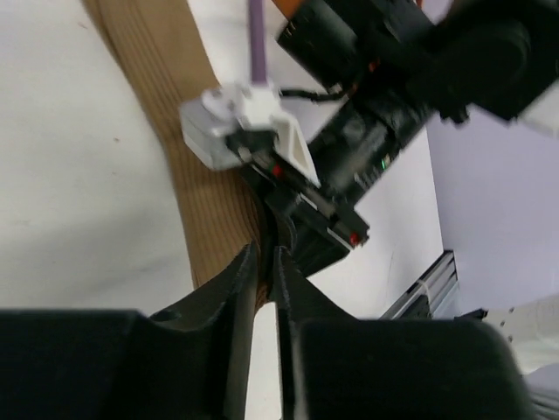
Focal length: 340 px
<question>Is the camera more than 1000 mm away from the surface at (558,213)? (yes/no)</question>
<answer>No</answer>
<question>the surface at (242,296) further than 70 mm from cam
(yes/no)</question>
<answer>Yes</answer>
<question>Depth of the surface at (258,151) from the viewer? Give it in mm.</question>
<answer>177</answer>
